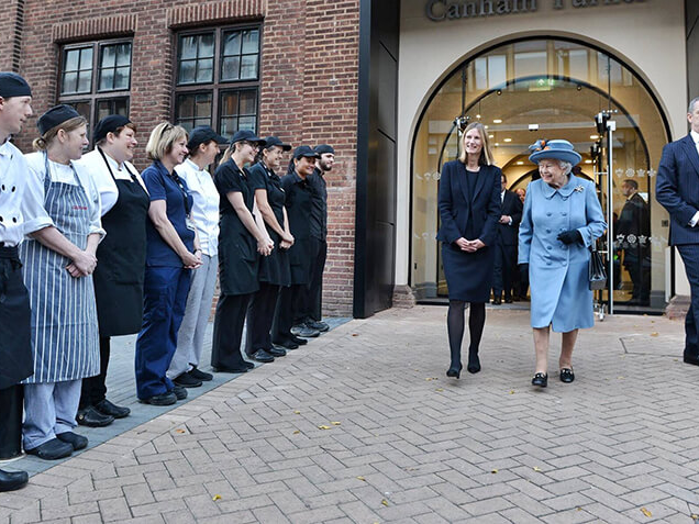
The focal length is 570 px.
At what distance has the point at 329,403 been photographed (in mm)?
4159

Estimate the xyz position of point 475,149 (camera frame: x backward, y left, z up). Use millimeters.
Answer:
(-4792, -1053, 940)

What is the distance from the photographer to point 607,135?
364 inches

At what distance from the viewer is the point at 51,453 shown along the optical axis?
3055 millimetres

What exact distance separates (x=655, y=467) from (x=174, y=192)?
11.7 ft

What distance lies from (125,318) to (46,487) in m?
1.14

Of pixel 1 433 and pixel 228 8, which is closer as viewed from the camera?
pixel 1 433

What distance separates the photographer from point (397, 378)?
4899mm

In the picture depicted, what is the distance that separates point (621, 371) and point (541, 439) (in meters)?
2.11

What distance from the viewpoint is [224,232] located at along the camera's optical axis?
16.4 ft

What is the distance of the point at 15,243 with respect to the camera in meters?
2.65

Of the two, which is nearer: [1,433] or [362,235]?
[1,433]

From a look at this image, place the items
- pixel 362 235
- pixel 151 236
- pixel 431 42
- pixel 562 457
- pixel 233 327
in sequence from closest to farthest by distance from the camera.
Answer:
pixel 562 457 < pixel 151 236 < pixel 233 327 < pixel 362 235 < pixel 431 42

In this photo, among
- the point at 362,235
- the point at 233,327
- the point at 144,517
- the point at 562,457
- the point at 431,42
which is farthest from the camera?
the point at 431,42

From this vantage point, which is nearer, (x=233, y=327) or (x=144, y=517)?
(x=144, y=517)

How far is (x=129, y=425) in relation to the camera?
366 centimetres

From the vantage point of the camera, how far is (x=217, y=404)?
412 cm

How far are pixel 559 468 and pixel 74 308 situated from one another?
2.80m

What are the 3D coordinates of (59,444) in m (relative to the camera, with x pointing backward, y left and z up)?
(-3.14, 1.60, -1.01)

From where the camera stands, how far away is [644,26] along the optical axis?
8677mm

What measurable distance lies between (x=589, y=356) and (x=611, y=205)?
13.9ft

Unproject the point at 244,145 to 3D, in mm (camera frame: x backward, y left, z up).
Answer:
(-5014, 926, 1026)

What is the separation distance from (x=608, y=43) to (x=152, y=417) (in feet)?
28.1
